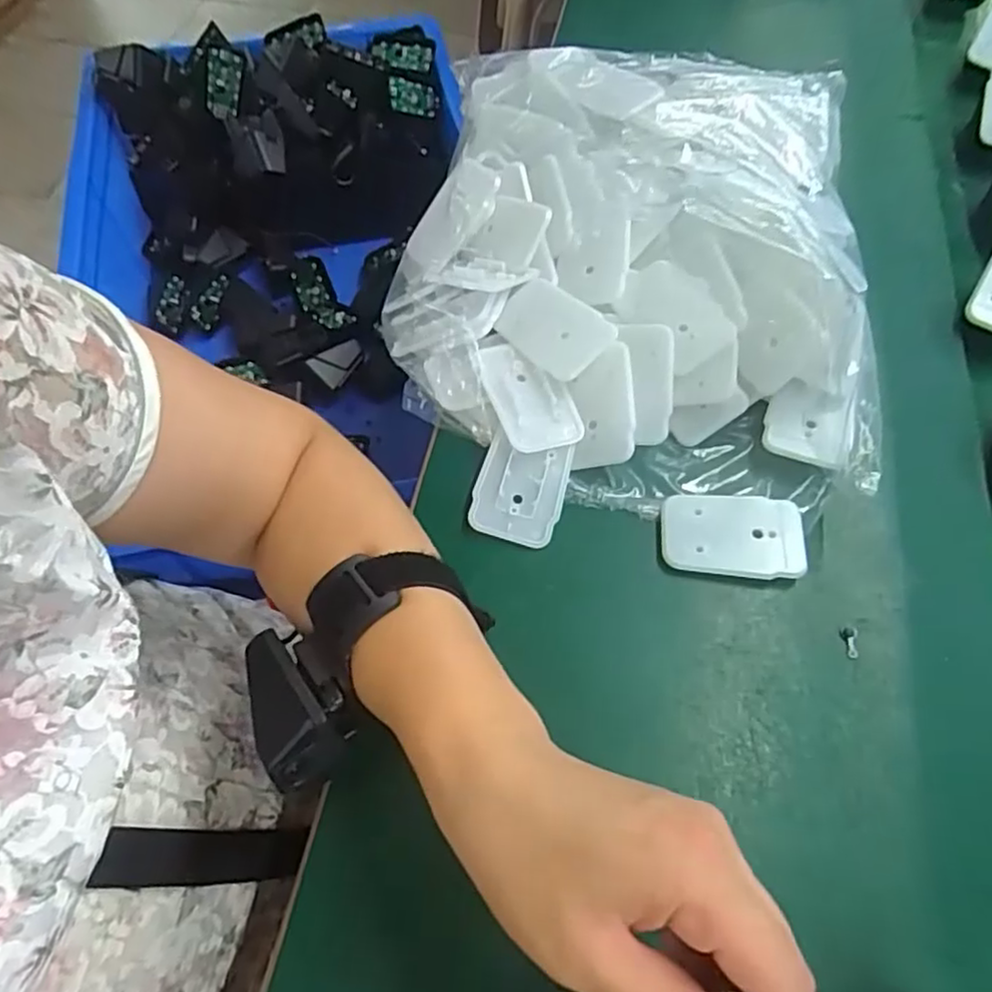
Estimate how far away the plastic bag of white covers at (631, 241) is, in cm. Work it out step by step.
Opposite edges: (387, 294), (866, 294)
True size ≈ 28.6 cm
Size in pixels = 866 - 387 = 479 px
Focal length ≈ 690 px
Distance = focal length * true size / size in pixels = 690 * 28.6 / 479 = 41.2 cm
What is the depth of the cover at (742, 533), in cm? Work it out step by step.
Opposite edges: (660, 537), (804, 537)
True size ≈ 7.2 cm
Size in pixels = 804 - 660 = 144 px
Distance = focal length * true size / size in pixels = 690 * 7.2 / 144 = 34.5 cm
